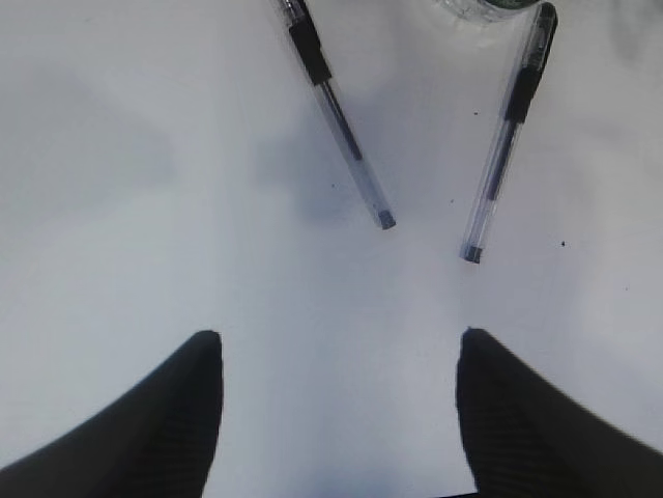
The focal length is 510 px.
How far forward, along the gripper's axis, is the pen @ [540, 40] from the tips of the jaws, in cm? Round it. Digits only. 21
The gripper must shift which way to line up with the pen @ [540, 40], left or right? right
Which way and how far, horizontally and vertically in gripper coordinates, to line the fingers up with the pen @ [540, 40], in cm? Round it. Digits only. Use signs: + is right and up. 11, 7
